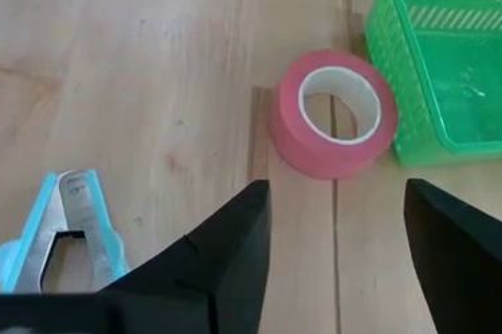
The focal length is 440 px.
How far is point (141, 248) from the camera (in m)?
0.182
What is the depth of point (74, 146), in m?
0.191
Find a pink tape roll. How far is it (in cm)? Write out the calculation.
Pixel: (328, 71)
Edges: (274, 96), (393, 136)
Size in the image = sqrt((393 - 274)^2 + (136 - 96)^2) = 126 px
Physical size: about 6.0 cm
Distance = focal length * physical size / size in the image = 440 * 6.0 / 126 = 21.0 cm
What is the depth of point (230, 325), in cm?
7.0
